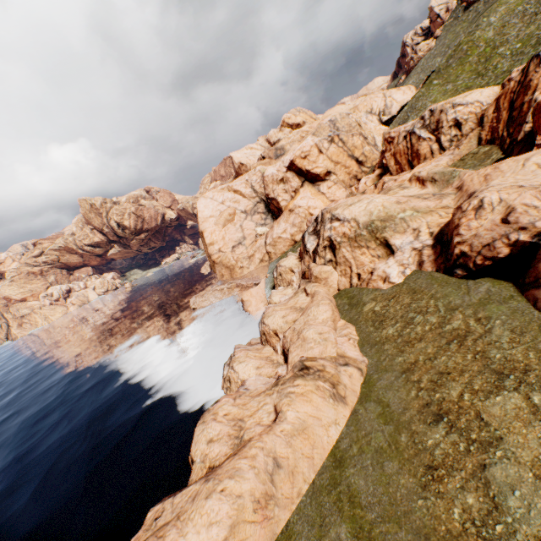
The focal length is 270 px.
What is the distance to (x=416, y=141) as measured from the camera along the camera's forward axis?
41.8 meters

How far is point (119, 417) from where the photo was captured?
2555cm

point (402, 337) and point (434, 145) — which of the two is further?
point (434, 145)

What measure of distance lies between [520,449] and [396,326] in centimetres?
854

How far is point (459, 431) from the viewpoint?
10250 millimetres

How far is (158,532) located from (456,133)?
49.9 m

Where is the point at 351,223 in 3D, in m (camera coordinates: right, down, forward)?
(7.42, -4.31, 24.86)

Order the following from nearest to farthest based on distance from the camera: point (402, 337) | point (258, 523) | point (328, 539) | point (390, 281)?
point (258, 523), point (328, 539), point (402, 337), point (390, 281)

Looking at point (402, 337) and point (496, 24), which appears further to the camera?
point (496, 24)

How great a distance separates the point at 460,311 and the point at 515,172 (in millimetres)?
11813

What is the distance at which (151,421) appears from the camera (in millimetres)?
22906

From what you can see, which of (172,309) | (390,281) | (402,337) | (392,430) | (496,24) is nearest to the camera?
(392,430)

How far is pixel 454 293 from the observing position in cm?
1606

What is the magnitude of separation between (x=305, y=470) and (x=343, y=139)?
61.9m

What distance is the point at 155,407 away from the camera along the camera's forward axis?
80.5 feet

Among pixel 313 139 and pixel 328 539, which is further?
pixel 313 139

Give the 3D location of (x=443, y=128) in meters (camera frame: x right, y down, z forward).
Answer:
(24.60, -20.15, 38.50)

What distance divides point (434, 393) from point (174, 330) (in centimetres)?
3757

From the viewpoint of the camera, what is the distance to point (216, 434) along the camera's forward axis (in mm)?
13172

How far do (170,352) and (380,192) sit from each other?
34377 mm

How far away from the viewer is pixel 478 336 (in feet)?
42.8

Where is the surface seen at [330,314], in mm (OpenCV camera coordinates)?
(4472, 3267, 20297)

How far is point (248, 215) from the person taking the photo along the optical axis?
221 ft
